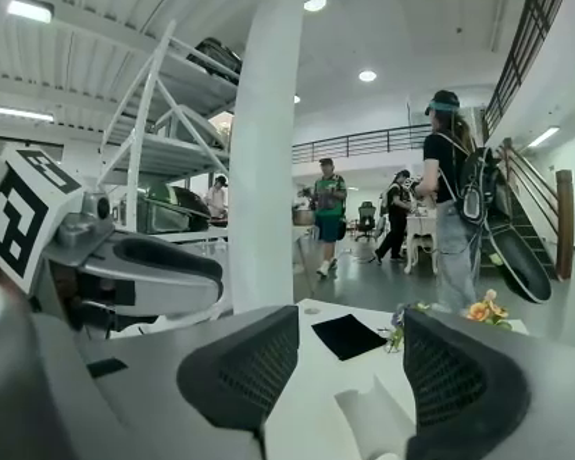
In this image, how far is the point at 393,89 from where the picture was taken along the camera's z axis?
16.496ft

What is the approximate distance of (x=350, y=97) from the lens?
19.449ft

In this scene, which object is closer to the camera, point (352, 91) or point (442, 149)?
point (442, 149)

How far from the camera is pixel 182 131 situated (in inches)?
40.66

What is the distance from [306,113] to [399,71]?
357.2cm

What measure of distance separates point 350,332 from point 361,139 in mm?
6686

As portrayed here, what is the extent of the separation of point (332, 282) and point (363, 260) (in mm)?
1160

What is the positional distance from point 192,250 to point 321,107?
25.572ft

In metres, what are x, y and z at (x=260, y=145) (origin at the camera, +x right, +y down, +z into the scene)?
(-0.144, -0.405, 0.999)

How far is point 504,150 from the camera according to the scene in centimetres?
243.3

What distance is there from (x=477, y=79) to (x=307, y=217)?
598.7 centimetres

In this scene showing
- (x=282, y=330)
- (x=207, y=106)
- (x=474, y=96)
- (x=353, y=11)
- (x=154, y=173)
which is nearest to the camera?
(x=282, y=330)

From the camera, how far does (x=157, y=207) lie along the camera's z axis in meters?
0.951

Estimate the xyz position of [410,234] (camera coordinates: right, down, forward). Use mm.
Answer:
(1588, 82, 2441)

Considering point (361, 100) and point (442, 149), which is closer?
point (442, 149)

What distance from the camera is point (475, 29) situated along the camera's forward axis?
210.3 cm

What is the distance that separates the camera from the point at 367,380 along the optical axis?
15.08 inches

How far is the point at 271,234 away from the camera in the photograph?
3.536ft

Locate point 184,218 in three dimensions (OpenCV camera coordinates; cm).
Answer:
(-50.5, -4.7, 103.6)

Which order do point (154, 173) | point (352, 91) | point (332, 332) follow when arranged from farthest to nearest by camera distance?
1. point (352, 91)
2. point (154, 173)
3. point (332, 332)

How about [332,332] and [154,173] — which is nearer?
[332,332]

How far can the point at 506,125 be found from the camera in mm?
2164

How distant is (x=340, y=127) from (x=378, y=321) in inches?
278.27
